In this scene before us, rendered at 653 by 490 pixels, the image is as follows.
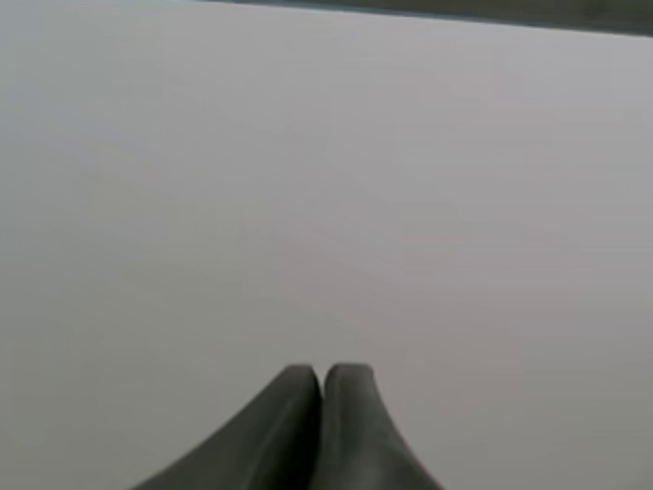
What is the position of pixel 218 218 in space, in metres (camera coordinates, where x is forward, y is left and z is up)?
(0.520, 0.074, 0.019)

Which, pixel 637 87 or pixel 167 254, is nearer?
pixel 637 87

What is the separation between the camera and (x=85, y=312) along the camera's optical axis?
1.782 feet

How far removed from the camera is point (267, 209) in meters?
0.515

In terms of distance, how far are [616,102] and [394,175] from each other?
6.36 inches

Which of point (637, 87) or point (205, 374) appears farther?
point (205, 374)

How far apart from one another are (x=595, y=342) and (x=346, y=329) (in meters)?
0.178

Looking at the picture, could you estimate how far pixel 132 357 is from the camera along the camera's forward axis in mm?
545

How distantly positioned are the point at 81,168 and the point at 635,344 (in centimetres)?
41.0

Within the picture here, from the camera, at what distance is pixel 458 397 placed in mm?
524

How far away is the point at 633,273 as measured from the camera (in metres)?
0.496

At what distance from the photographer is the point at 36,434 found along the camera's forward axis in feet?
1.855

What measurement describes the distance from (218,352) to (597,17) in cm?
475.9

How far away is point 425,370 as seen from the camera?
52.3 cm

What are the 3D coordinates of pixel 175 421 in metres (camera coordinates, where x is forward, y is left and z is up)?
(0.551, 0.108, -0.127)

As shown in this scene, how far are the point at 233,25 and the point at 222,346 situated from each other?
8.87 inches

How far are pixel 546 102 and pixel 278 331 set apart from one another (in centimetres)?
24.8

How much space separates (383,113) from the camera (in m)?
0.496

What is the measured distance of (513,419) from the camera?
52.3 centimetres

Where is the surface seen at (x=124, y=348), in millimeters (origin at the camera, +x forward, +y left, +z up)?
(545, 142, -73)

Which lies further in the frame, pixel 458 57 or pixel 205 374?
pixel 205 374
